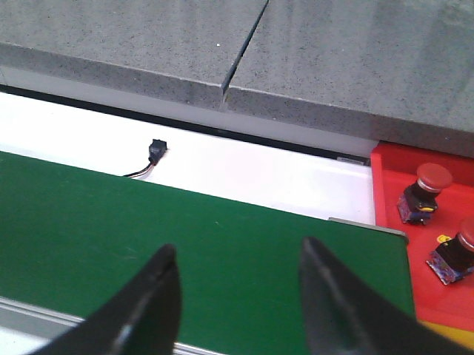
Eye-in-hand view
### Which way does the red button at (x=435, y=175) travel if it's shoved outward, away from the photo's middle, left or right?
Right.

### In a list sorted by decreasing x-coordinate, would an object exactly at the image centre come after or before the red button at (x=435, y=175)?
After.

